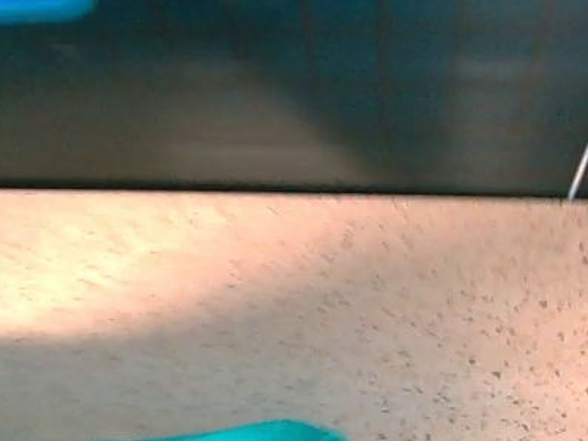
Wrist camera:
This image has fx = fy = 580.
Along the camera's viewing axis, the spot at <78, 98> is 0.35 m out.
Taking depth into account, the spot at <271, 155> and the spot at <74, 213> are 0.15 m apart.
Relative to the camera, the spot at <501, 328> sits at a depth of 0.32 m.
